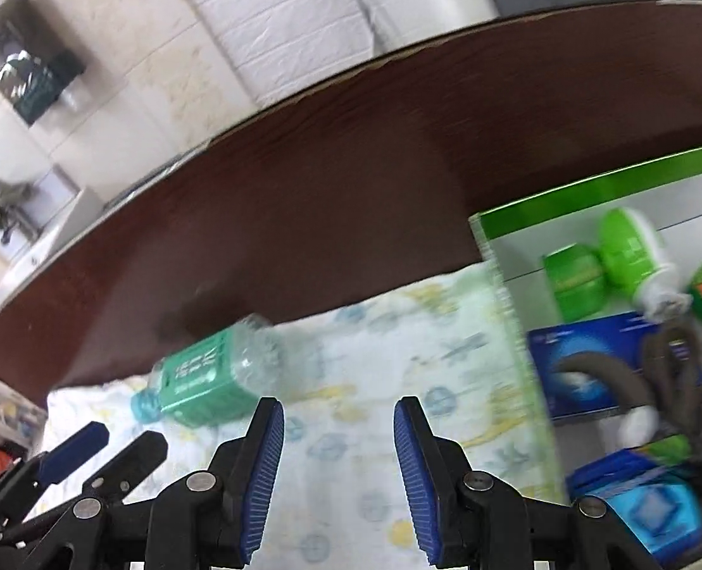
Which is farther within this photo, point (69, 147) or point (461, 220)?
point (69, 147)

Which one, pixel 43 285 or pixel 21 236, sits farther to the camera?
pixel 21 236

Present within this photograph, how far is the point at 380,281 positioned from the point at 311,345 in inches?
2.84

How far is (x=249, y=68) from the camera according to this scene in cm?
60.8

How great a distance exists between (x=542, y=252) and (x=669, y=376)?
12.0cm

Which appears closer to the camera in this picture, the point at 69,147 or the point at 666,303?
the point at 666,303

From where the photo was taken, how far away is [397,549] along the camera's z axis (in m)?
0.18

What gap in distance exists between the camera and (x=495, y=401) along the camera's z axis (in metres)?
0.21

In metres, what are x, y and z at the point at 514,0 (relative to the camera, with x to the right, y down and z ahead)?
(0.092, -0.162, 0.162)

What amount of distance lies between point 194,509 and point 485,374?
7.64 inches

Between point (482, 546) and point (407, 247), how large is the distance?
0.20 metres

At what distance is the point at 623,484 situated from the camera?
0.11 meters

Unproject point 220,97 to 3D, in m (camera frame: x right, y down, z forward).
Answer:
(-0.239, -0.354, 0.640)

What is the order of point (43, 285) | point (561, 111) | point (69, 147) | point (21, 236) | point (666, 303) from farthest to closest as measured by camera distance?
point (21, 236), point (69, 147), point (43, 285), point (561, 111), point (666, 303)

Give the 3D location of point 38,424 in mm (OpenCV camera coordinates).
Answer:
(-1820, 784, 1626)

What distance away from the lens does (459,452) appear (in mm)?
90

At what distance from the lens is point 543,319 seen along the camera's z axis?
0.22 meters

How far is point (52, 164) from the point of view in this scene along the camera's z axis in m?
0.65

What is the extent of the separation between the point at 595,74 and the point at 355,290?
0.20 metres

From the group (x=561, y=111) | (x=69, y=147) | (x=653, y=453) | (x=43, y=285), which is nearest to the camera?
(x=653, y=453)

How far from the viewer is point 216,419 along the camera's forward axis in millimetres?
261

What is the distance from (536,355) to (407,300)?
3.76 inches

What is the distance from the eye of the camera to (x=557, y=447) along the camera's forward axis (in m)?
0.17
